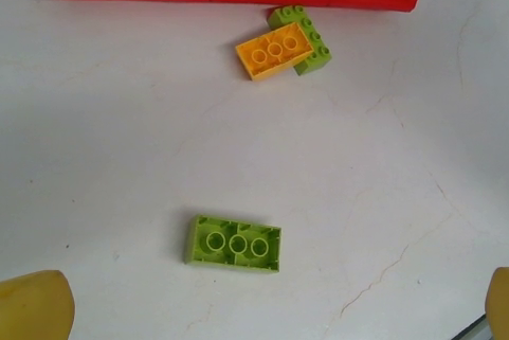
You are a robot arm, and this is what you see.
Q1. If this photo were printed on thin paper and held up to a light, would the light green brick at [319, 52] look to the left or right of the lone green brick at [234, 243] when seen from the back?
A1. left

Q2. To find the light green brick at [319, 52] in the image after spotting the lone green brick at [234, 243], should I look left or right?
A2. right

